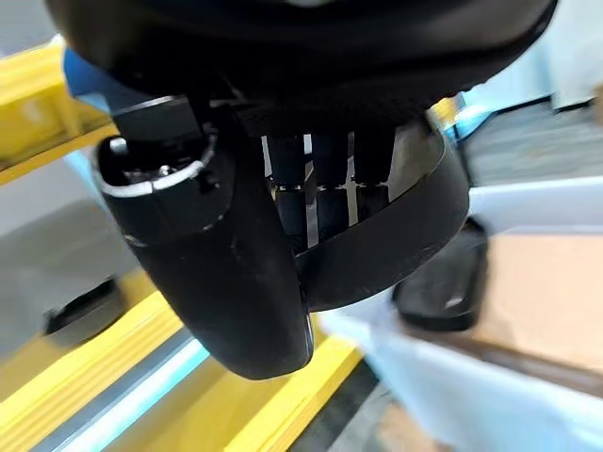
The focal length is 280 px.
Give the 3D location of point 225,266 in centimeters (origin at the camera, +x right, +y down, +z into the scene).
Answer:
(-1.7, 0.7, 6.3)

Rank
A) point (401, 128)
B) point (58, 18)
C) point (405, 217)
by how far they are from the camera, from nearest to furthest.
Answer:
point (58, 18) < point (405, 217) < point (401, 128)

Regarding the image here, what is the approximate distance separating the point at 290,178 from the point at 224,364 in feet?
0.30

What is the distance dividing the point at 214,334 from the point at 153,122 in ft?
0.17

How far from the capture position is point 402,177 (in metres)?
0.13

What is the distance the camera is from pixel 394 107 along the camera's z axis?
0.07m

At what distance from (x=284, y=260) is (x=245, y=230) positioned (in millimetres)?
14

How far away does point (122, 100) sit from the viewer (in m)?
0.05

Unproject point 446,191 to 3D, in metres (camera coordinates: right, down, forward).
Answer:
(0.051, -0.015, 0.099)

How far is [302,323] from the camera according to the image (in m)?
0.08

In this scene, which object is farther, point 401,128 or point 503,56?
point 401,128

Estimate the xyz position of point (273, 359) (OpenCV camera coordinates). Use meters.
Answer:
(-0.007, 0.035, 0.079)

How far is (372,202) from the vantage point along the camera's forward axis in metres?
0.12

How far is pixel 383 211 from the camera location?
3.62 inches

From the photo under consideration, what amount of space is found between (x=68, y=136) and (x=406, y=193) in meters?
0.55

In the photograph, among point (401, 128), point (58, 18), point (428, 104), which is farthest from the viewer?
point (401, 128)

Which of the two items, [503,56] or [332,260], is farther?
[332,260]

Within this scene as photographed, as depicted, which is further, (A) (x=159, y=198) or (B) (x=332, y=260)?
(B) (x=332, y=260)

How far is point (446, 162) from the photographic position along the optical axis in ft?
0.34

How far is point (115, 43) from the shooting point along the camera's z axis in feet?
0.15

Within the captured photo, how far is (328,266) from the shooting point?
0.291 feet

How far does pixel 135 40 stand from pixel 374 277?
3.23 inches

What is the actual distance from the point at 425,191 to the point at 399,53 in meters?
0.06
